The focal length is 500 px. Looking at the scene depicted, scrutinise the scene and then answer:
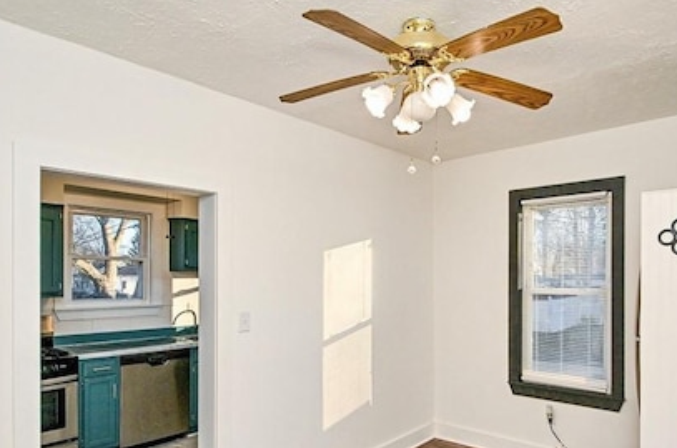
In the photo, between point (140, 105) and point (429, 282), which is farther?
point (429, 282)

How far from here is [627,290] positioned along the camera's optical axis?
330cm

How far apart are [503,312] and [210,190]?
2538 millimetres

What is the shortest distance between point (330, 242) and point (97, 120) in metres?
1.61

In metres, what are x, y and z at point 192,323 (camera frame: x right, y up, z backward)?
(-1.55, -1.10, -5.56)

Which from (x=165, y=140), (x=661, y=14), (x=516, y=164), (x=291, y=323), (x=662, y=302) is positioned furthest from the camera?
(x=516, y=164)

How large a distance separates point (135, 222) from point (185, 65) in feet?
9.88

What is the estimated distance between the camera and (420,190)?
4455 millimetres

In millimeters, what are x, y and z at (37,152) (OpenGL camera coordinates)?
(-1284, 296, -2405)

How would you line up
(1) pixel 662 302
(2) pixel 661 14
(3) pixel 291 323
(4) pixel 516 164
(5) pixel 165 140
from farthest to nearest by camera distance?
1. (4) pixel 516 164
2. (3) pixel 291 323
3. (5) pixel 165 140
4. (1) pixel 662 302
5. (2) pixel 661 14

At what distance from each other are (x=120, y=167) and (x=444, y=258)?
281cm

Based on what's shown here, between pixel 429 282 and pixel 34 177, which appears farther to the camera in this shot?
pixel 429 282

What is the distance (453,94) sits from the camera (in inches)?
66.2

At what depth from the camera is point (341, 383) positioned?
11.8 ft

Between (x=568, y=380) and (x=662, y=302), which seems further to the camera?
(x=568, y=380)

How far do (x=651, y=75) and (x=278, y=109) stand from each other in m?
2.18

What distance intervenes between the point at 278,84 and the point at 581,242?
2.52 meters

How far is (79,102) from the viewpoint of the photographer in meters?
2.54

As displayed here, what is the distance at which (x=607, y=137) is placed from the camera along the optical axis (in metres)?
3.48

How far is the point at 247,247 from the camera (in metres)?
3.10

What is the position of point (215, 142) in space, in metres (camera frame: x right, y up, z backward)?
(-0.68, 0.45, -3.01)

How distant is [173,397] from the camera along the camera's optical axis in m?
4.69

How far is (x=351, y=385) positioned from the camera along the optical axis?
145 inches
